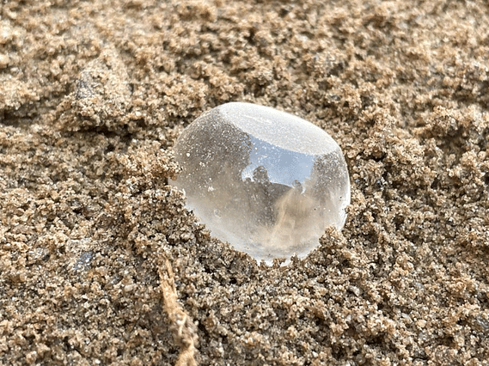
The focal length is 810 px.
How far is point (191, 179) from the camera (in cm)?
9.8
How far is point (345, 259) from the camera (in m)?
0.096
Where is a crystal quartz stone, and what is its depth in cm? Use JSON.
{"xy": [263, 179], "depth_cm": 9.6}
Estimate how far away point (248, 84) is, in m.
0.113
